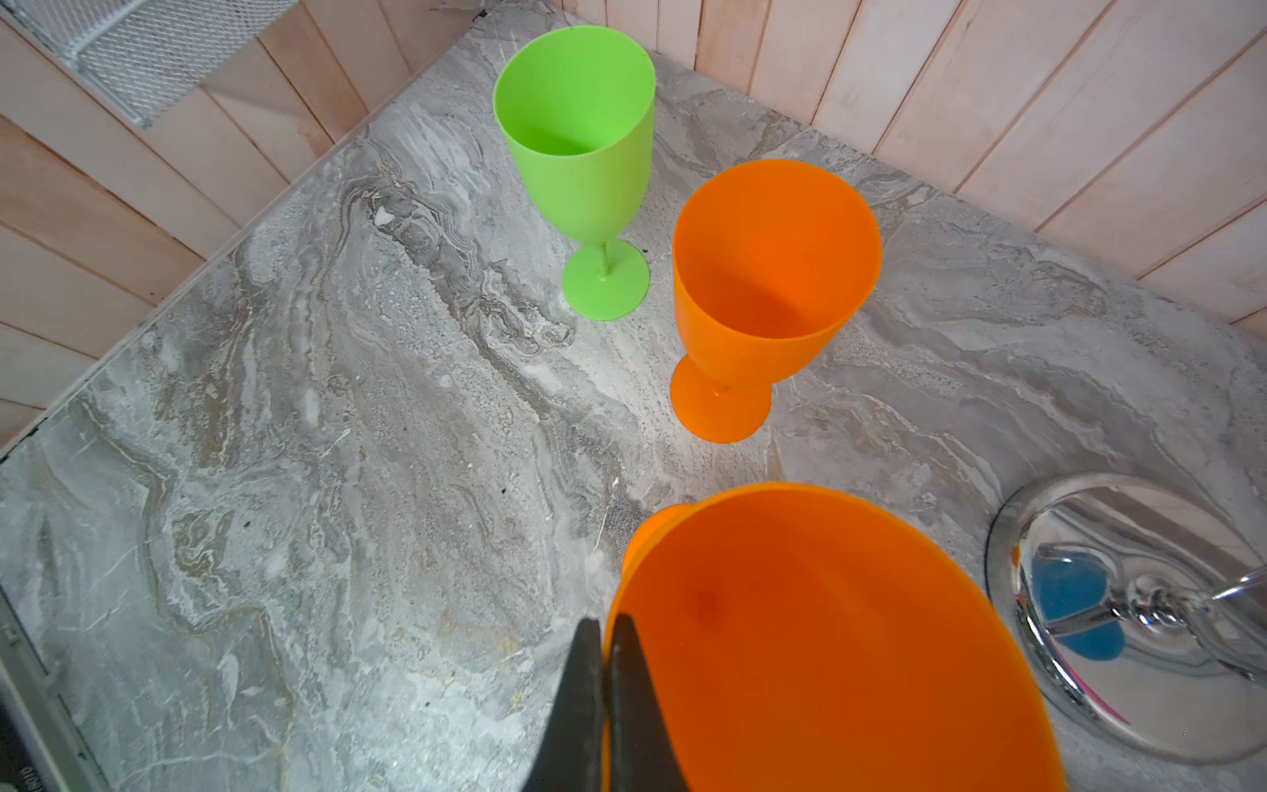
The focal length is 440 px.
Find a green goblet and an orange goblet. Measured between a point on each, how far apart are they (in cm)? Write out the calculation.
Green goblet: pixel (574, 94), depth ≈ 25.9 cm
Orange goblet: pixel (776, 235), depth ≈ 22.0 cm
Gap across the image ≈ 13.6 cm
Depth gap = 25.9 − 22.0 = 3.9 cm
Distance = √(gap across the image² + depth gap²) = √(13.6² + 3.9²) = 14.1 cm
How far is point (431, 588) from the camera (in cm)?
31.0
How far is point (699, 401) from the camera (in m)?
0.33
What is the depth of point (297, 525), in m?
0.33
